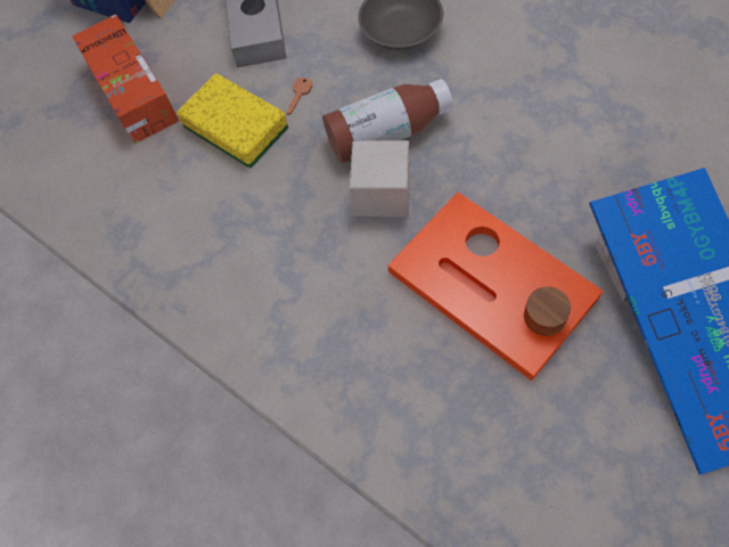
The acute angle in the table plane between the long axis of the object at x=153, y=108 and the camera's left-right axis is 59 degrees.
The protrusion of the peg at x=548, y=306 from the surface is 2.1 centimetres.
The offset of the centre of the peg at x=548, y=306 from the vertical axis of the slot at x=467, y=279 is 7.0 centimetres.
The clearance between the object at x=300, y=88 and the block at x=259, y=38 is 3.2 centimetres.
